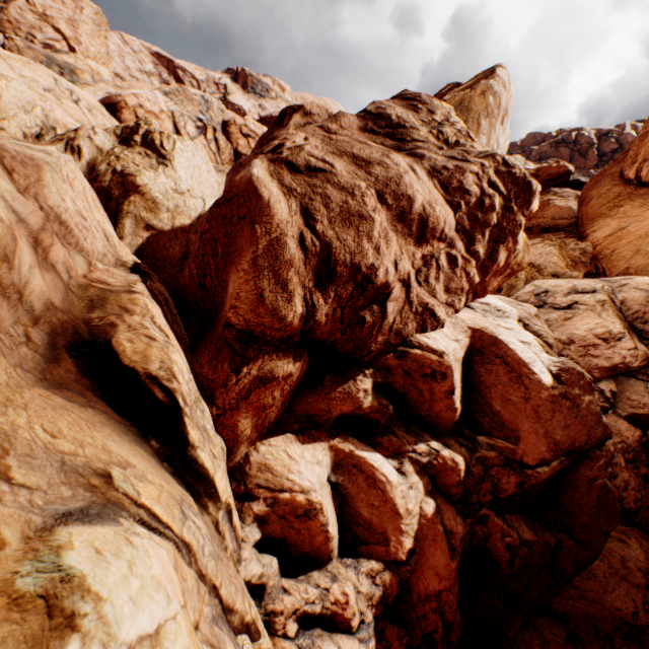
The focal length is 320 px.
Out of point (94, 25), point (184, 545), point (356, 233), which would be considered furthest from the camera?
point (94, 25)

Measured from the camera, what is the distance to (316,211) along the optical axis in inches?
442

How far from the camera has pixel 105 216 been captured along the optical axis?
50.7ft

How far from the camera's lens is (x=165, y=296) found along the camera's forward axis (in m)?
11.9

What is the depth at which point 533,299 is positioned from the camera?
21.1 meters

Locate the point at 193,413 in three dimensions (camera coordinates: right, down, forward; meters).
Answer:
(-3.28, 2.22, 8.10)

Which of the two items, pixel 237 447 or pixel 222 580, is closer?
pixel 222 580

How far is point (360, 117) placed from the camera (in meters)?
16.3

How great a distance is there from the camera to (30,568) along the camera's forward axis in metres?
3.56

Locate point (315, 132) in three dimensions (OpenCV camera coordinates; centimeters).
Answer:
(-39, -869, 1467)

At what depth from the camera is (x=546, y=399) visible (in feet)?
36.2

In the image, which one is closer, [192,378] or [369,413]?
[192,378]

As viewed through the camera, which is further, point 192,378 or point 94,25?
point 94,25

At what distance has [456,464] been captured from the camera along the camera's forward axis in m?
10.9

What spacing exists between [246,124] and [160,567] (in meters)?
53.6

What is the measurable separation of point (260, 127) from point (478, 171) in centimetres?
4351

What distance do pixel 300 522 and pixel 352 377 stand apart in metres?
5.04

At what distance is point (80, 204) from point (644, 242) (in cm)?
3450

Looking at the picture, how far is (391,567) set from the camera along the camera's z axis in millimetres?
10148

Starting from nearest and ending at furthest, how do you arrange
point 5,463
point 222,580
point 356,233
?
point 5,463
point 222,580
point 356,233

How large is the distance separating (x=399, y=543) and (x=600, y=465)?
8354mm

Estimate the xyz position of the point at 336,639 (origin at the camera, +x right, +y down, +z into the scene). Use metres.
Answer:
(0.32, 8.63, 8.89)

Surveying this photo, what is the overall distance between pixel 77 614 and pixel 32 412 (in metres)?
3.39
